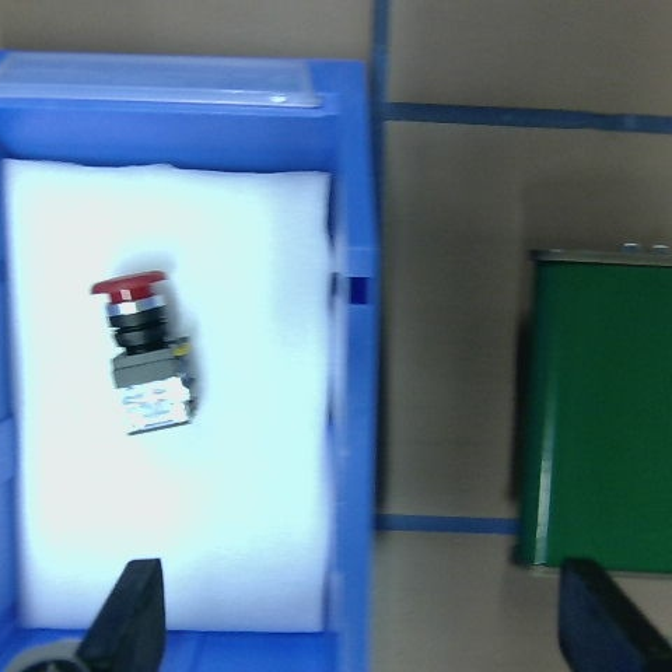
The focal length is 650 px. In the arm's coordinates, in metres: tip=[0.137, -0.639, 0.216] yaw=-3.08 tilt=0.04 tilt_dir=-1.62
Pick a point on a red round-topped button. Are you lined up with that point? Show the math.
Red round-topped button: at (125, 287)
Going straight down, the gripper lands at: (349, 464)
Gap right in the picture ≈ -0.108 m
Gap up in the picture ≈ 0.073 m
Picture right, in the arm's axes = (cos(yaw), sin(yaw)) = (cos(-3.08), sin(-3.08)) = (-0.998, -0.062)
Picture up, in the arm's axes = (-sin(yaw), cos(yaw)) = (0.062, -0.998)
Move = gap right × picture right + gap up × picture up = -0.108 × (-0.998, -0.062) + 0.073 × (0.062, -0.998) = (0.112, -0.066) m
New position = tip + move = (0.137, -0.639) + (0.112, -0.066) = (0.249, -0.705) m
Length of the move = √(0.112² + (-0.066)²) = 0.130 m
Lined up (within 0.02 m)? 0.130 ≥ 0.02, so no
